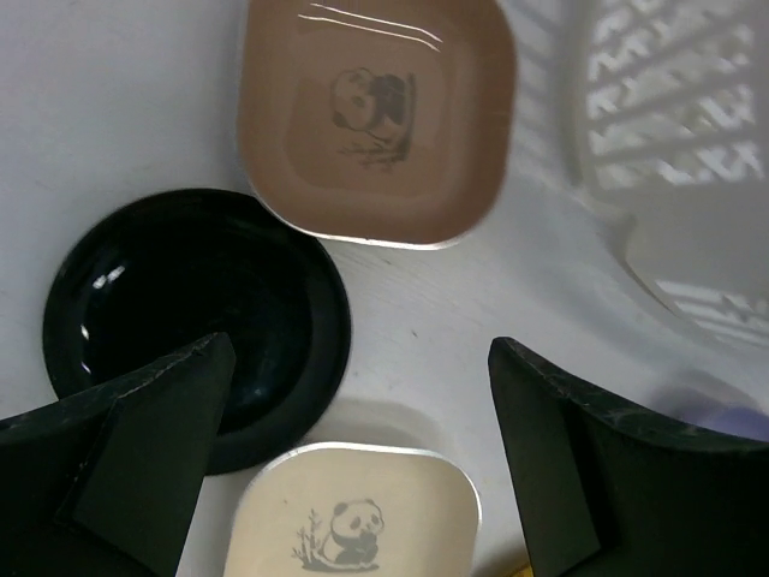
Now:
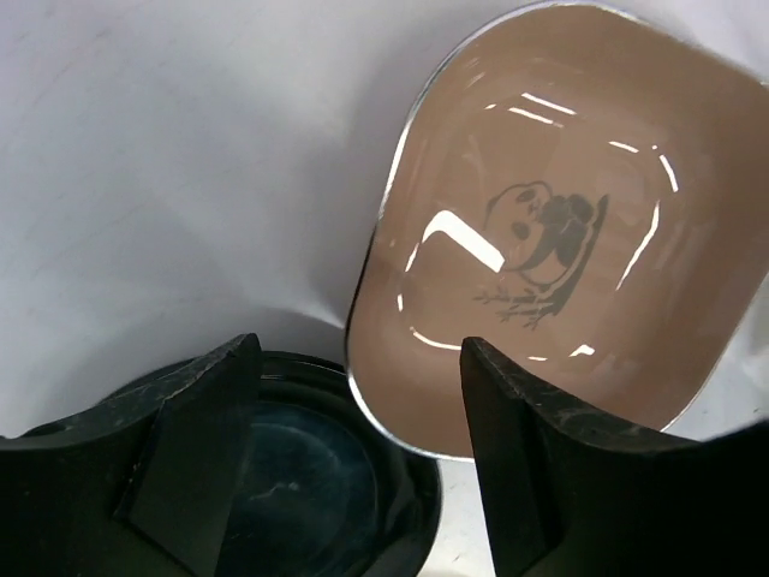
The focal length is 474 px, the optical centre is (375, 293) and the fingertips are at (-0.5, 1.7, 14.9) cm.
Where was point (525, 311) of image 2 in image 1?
[379, 160]
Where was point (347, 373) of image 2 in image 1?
[253, 192]
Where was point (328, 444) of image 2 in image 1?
[256, 271]
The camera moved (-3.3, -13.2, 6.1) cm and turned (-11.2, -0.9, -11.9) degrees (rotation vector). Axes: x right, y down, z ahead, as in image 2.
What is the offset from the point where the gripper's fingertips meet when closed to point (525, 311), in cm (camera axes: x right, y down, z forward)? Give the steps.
Match in image 1: (379, 160)
Lens distortion: small
Without the rotation = (379, 160) rotated by (11.2, 0.9, 11.9) degrees = (427, 58)
Shift in y = 58 - 311 = -253 px
Pixels from centre = 58 - 293 = -235 px
Depth = (focal length · move down - pixels from centre · move ahead) / shift = (474 · (-13.2) - (-235) · 6.1) / (-253) = (-6256.8 - (-1433.5)) / (-253) = -4823.3 / (-253) = 19.1 cm
Right of the camera = (x - centre x) · depth / focal length = (525 - 375) · 19.1 / 474 = 6.0 cm
Down from the camera = (y - centre y) · depth / focal length = (311 - 293) · 19.1 / 474 = 0.7 cm
Offset = (right, down, depth) - fingertips = (6.0, 0.7, 19.1) - (-0.5, 1.7, 14.9) = (6.5, -1.0, 4.2) cm
Between the fingers? no
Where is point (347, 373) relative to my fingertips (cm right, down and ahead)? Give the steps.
Match in image 1: (253, 192)
Lens distortion: small
Without the rotation = (253, 192) rotated by (11.2, 0.9, 11.9) degrees = (288, 66)
Shift in y = 66 - 373 = -307 px
Pixels from centre = 66 - 293 = -227 px
Depth = (focal length · move down - pixels from centre · move ahead) / shift = (474 · (-13.2) - (-227) · 6.1) / (-307) = (-6256.8 - (-1384.7)) / (-307) = -4872.1 / (-307) = 15.9 cm
Right of the camera = (x - centre x) · depth / focal length = (347 - 375) · 15.9 / 474 = -0.9 cm
Down from the camera = (y - centre y) · depth / focal length = (373 - 293) · 15.9 / 474 = 2.7 cm
Offset = (right, down, depth) - fingertips = (-0.9, 2.7, 15.9) - (-0.5, 1.7, 14.9) = (-0.4, 1.0, 1.0) cm
Between the fingers? maybe
